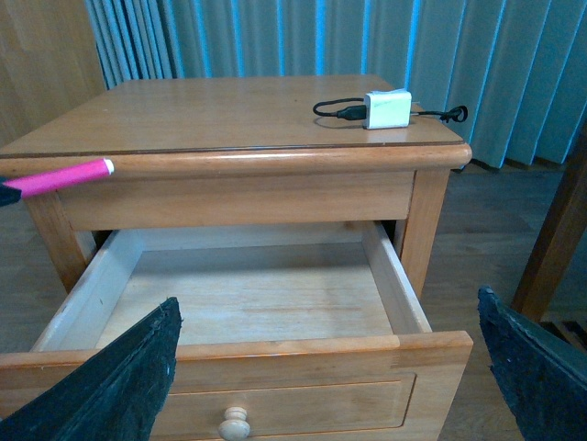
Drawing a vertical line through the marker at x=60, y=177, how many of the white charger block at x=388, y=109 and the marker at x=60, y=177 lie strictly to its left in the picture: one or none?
None
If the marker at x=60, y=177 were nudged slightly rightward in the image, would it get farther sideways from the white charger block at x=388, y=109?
No
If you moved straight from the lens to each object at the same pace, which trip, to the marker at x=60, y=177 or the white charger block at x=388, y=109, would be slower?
The white charger block
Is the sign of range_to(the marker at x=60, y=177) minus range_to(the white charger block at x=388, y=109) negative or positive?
Negative
